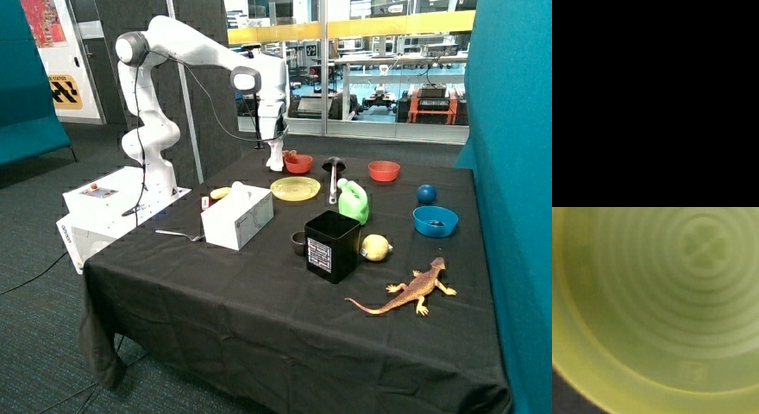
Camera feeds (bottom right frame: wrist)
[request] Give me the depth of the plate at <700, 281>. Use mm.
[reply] 218 mm.
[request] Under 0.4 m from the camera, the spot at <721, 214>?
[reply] Yes.
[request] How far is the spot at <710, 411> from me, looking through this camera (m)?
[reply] 0.206 m.
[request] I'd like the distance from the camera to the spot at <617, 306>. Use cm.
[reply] 22.2 cm.
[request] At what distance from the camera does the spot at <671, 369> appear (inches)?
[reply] 8.6 in.
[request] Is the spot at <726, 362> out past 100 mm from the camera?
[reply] Yes.
